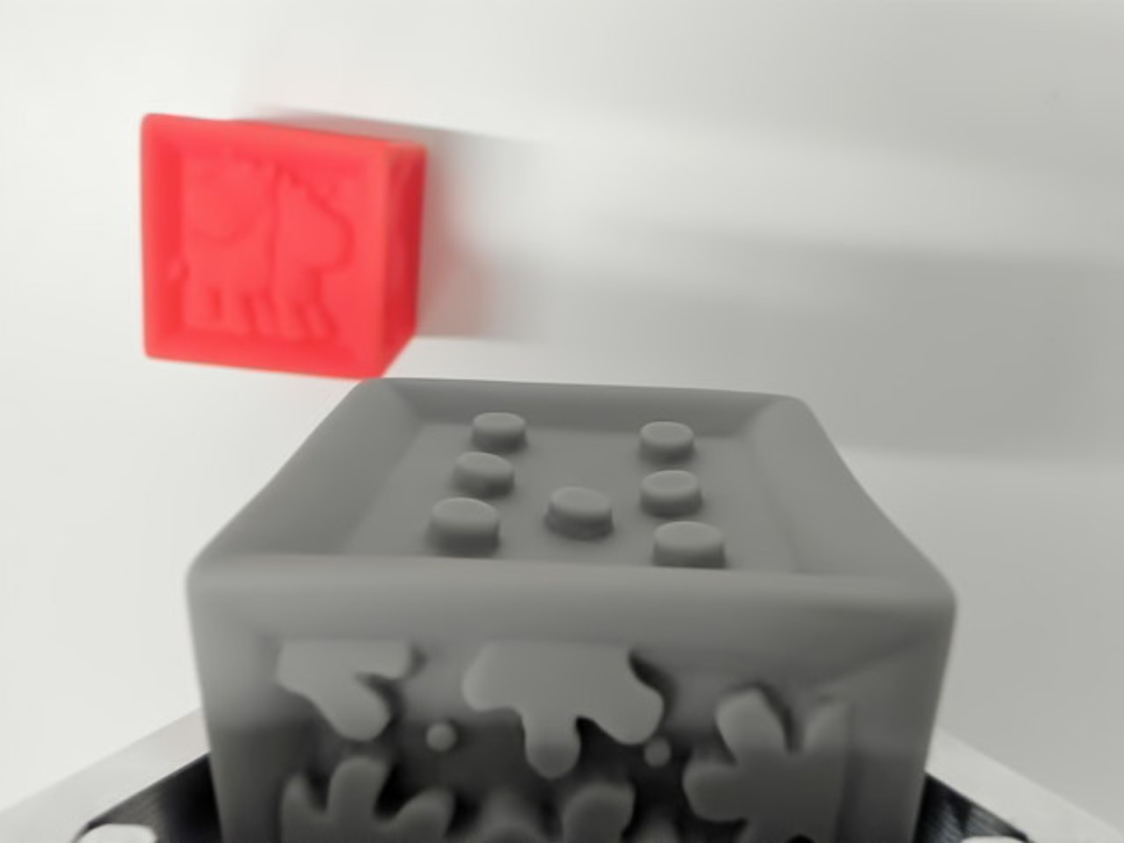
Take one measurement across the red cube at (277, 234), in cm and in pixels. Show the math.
True span ~ 5.4 cm
Opposite edges: (268, 367), (286, 127)
Span in pixels = sqrt((286 - 268)**2 + (367 - 127)**2) = 241 px
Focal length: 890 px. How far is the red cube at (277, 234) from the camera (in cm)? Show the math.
Distance from the camera = focal length * true span / span in pixels = 890 * 5.4 / 241 = 19.9 cm
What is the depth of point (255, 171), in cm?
19.8
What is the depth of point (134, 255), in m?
0.254
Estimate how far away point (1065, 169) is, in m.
0.244
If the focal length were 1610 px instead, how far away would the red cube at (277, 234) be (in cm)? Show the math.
Distance from the camera = focal length * true span / span in pixels = 1610 * 5.4 / 241 = 36.1 cm
